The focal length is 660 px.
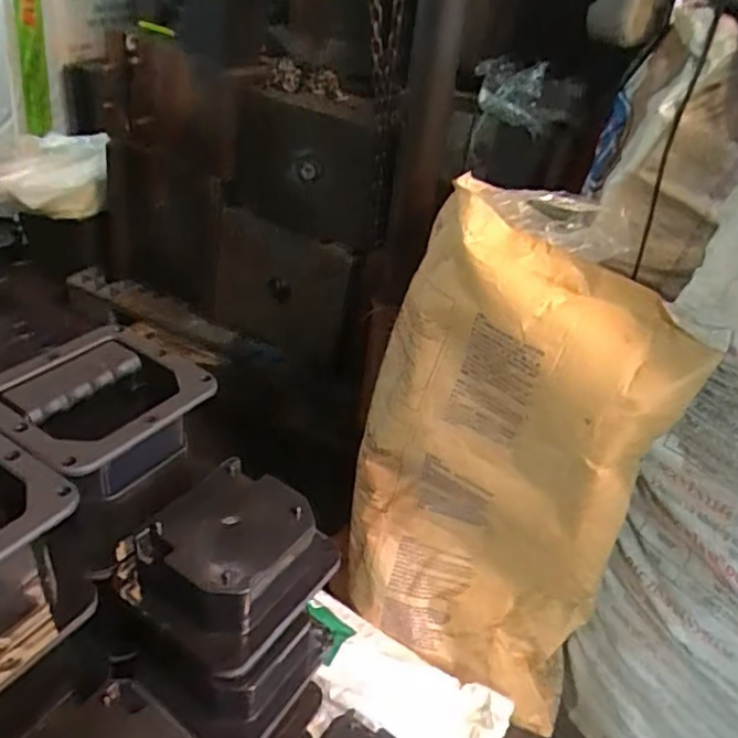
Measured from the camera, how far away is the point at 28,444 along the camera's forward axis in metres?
0.473

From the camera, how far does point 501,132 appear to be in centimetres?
108.3

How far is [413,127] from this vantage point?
108.1cm

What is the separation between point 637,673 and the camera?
0.791 m

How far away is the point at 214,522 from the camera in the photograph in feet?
1.671

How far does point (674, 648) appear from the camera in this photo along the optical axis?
0.741 m

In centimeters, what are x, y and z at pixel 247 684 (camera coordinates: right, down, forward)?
(-9.8, 25.6, 52.8)

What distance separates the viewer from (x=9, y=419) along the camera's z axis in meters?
0.492

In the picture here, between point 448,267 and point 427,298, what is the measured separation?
0.052 metres

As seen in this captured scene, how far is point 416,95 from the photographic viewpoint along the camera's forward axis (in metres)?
1.029

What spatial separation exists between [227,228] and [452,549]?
866 millimetres

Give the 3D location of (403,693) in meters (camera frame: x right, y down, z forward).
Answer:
(0.043, 0.404, 0.812)

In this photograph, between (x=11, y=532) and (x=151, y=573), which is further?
(x=151, y=573)

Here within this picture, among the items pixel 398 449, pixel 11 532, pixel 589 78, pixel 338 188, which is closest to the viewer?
pixel 11 532

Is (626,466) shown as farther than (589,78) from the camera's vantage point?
No

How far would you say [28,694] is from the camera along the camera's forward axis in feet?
1.704

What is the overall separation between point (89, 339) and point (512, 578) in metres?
0.592

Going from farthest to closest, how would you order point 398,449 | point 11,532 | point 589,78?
point 589,78, point 398,449, point 11,532

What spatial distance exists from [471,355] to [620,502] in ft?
0.735

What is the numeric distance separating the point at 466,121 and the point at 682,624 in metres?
0.805

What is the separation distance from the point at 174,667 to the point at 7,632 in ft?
0.569

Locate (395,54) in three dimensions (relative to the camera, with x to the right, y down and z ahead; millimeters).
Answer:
(46, -540, 1146)

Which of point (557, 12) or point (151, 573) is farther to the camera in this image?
point (557, 12)
